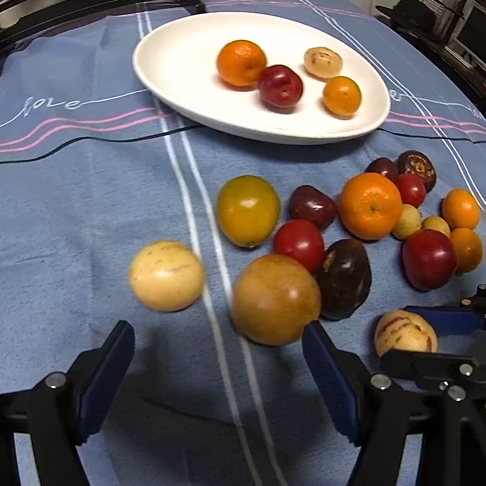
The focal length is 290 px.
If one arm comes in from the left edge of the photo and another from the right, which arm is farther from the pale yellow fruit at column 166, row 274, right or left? Right
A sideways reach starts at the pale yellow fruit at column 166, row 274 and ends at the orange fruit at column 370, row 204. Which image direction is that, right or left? Right
